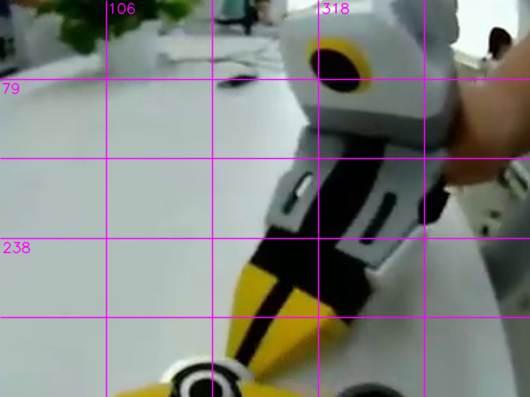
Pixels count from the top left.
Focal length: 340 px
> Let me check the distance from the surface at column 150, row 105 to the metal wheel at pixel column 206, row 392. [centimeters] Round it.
~45cm
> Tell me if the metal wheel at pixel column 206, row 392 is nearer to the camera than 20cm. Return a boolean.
true
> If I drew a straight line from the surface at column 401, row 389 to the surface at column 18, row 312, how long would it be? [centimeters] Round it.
~21cm
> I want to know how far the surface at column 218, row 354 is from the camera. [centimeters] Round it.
~15cm
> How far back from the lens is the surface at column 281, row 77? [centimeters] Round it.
~71cm
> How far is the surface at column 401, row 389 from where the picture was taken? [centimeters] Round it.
~14cm
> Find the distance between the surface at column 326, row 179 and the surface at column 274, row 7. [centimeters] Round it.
~466cm
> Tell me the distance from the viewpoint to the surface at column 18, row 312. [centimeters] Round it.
~15cm
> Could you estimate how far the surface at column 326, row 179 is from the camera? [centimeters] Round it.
~16cm
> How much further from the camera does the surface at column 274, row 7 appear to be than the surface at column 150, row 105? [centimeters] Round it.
~359cm
